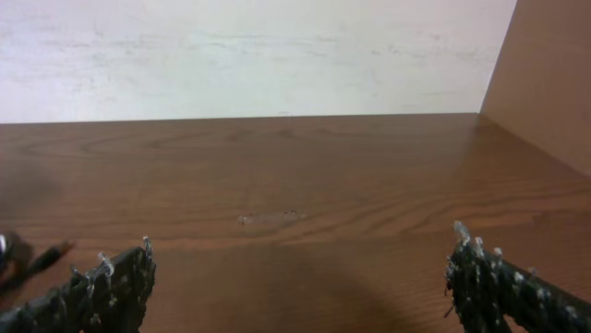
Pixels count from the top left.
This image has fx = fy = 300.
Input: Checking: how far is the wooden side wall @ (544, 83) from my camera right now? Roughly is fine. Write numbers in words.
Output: fifty-three centimetres
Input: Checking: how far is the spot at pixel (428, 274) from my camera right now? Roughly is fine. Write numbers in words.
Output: thirty centimetres
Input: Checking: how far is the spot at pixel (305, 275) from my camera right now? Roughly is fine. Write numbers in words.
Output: twenty-nine centimetres
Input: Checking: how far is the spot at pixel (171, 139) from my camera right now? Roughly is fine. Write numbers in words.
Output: fifty-two centimetres
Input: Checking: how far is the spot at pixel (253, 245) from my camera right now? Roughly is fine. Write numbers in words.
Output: thirty-two centimetres
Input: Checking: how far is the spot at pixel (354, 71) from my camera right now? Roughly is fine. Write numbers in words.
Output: sixty centimetres
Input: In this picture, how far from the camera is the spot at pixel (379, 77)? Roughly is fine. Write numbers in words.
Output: sixty-one centimetres
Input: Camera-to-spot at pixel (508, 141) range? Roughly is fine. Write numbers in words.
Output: fifty-six centimetres
